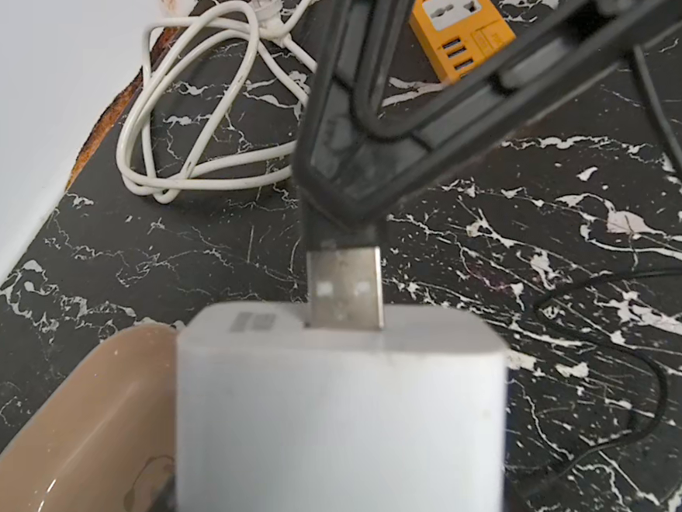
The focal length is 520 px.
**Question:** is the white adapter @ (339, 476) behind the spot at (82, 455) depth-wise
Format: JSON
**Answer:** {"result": false}

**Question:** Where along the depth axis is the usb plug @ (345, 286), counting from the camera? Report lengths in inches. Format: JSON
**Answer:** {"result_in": 3}

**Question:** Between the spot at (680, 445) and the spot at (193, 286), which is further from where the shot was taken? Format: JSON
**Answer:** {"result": "spot at (193, 286)"}

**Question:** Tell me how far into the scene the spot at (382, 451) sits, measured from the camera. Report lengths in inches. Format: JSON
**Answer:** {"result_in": 3}

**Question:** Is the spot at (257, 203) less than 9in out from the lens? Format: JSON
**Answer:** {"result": false}

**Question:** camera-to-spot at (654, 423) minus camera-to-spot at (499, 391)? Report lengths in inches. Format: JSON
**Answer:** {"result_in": 7}

